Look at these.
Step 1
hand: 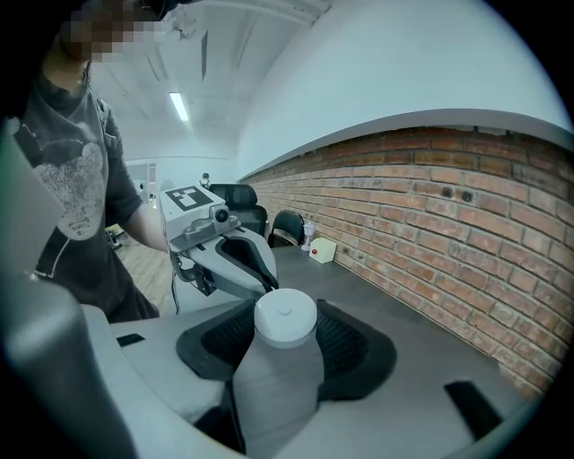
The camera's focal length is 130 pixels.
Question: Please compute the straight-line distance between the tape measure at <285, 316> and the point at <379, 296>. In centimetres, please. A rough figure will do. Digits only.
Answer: 58

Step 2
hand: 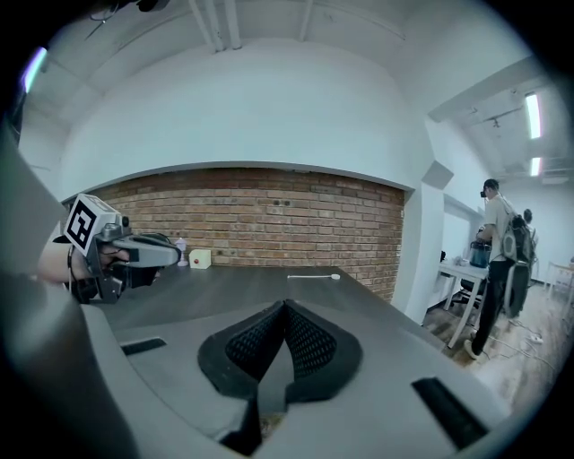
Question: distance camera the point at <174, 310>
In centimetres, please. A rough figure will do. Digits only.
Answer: 36

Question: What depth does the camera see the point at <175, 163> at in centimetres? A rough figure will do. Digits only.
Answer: 70

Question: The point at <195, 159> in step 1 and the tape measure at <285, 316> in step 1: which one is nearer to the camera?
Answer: tape measure at <285, 316> in step 1

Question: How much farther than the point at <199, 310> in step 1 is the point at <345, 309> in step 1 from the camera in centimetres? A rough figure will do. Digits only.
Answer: 6

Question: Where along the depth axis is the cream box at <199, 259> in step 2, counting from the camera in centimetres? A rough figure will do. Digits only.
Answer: 78

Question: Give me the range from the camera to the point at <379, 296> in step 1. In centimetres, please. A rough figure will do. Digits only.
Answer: 47

